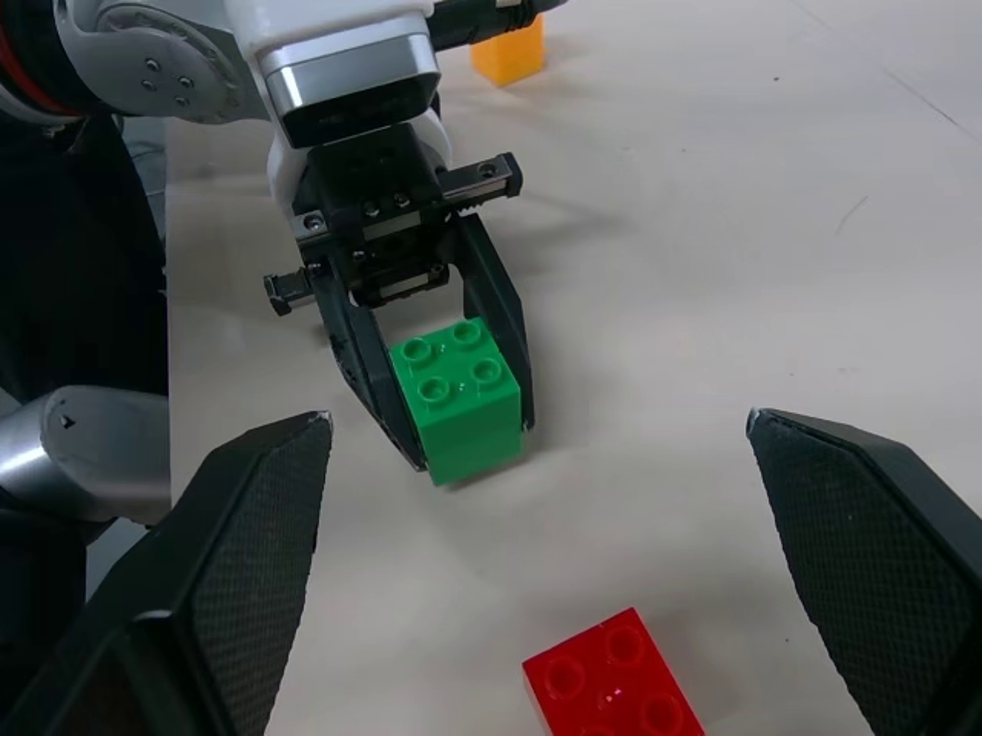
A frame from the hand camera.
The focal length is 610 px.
The real width of the green cube at (462, 391) is roughly 3.0 cm.
Of the green cube at (462, 391) and the red cube at (602, 683), the camera is farther from the green cube.
The true length of the green cube at (462, 391), not its pixel size, is 4.6 cm.
